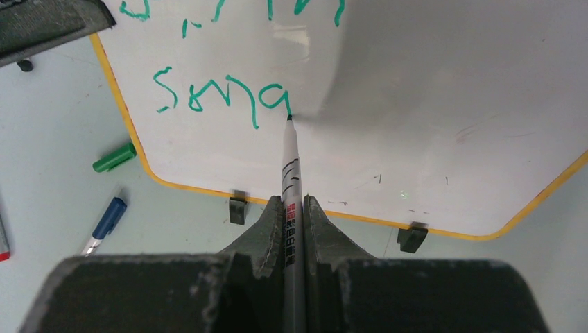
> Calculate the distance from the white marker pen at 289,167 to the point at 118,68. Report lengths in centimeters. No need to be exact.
13 cm
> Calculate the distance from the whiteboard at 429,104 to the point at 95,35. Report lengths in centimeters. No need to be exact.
19 cm
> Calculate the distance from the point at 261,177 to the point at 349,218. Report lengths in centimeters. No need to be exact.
8 cm
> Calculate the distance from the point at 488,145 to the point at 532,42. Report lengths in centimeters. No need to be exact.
6 cm
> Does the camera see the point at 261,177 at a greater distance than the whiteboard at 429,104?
yes
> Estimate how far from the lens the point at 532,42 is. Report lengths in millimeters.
138 mm
